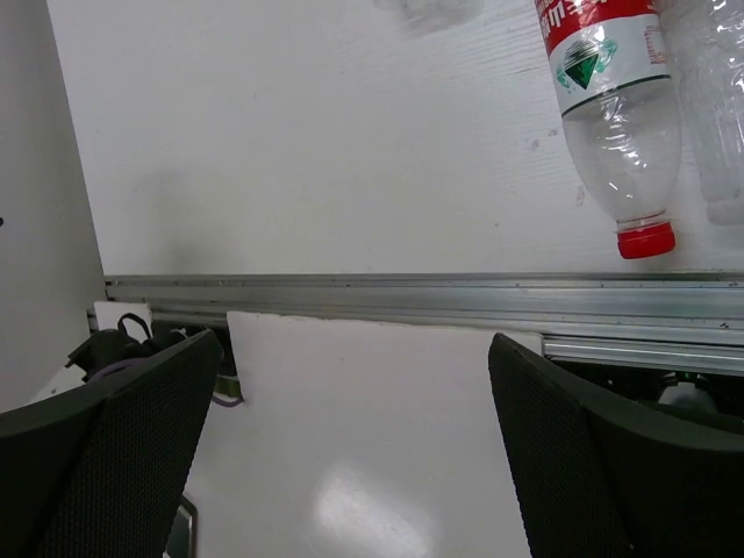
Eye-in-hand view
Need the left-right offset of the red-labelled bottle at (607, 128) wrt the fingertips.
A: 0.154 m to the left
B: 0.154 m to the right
B
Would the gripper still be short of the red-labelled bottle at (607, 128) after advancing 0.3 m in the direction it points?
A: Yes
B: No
B
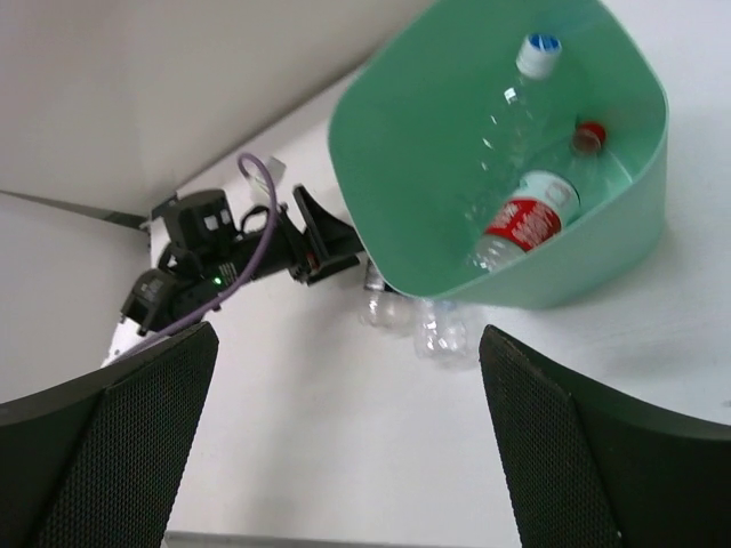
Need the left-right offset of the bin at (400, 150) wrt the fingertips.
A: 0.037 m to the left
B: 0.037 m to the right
B
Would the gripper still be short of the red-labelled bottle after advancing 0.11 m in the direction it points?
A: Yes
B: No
A
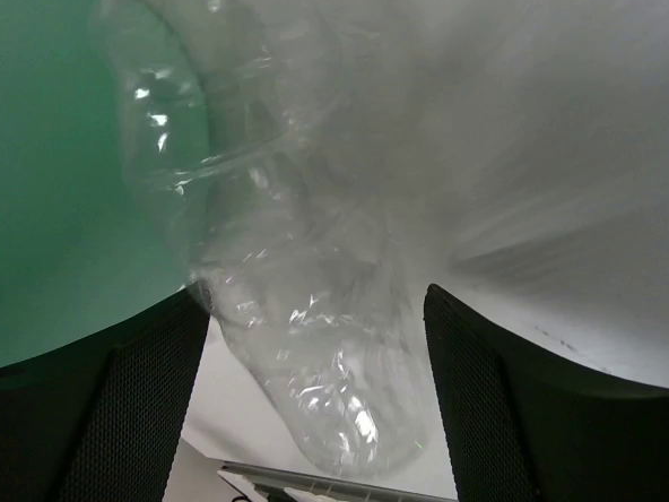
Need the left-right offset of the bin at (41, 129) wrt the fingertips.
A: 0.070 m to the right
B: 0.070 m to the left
B
